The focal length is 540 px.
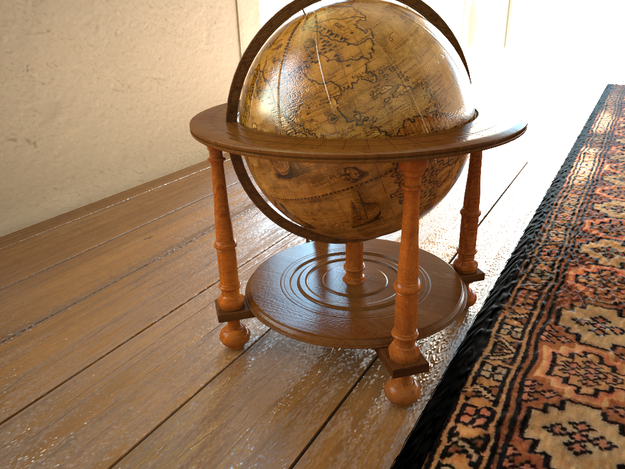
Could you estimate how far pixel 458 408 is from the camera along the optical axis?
1.96 m

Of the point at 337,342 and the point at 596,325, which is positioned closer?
the point at 337,342

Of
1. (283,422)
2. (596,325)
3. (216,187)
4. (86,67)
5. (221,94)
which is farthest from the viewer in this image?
(221,94)

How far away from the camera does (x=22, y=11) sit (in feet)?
11.4

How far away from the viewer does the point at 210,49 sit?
505 centimetres

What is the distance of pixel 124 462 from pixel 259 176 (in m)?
1.08

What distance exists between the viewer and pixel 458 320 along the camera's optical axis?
2.54m

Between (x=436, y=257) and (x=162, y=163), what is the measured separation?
9.88ft

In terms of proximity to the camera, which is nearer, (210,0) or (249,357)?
(249,357)

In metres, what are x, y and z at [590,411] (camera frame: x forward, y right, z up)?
(1.92, 0.99, -0.59)

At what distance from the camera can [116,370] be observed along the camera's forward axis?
227 centimetres

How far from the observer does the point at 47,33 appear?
3.66m

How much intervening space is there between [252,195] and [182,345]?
79cm

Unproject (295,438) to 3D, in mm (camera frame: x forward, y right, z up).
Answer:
(1877, -60, -671)

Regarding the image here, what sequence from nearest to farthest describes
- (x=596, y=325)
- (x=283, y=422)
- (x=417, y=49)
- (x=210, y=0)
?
(x=417, y=49)
(x=283, y=422)
(x=596, y=325)
(x=210, y=0)

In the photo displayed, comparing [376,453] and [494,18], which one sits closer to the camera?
[376,453]

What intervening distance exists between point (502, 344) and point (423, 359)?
21.9 inches

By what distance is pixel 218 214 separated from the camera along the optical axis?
83.5 inches

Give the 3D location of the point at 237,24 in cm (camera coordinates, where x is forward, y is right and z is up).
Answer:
(531, -74, 217)

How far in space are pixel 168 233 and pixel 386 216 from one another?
82.3 inches

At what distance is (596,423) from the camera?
187cm

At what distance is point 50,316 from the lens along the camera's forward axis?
8.80ft

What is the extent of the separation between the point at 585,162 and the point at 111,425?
441 cm
